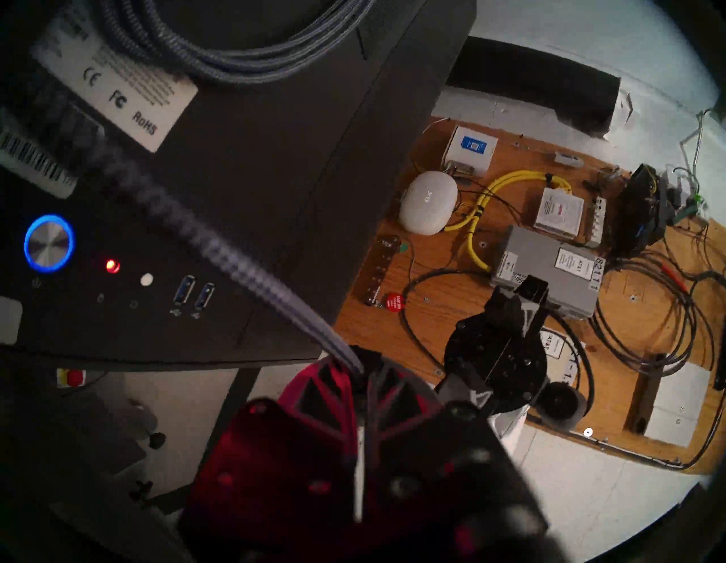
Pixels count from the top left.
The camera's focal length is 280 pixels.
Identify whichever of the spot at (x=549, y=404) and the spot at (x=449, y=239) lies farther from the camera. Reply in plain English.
Of the spot at (x=549, y=404) and the spot at (x=449, y=239), the more distant from the viewpoint is the spot at (x=449, y=239).
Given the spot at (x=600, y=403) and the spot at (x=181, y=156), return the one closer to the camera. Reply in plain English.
The spot at (x=600, y=403) and the spot at (x=181, y=156) differ in depth, and the closer of them is the spot at (x=181, y=156).
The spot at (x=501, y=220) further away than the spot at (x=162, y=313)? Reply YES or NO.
YES
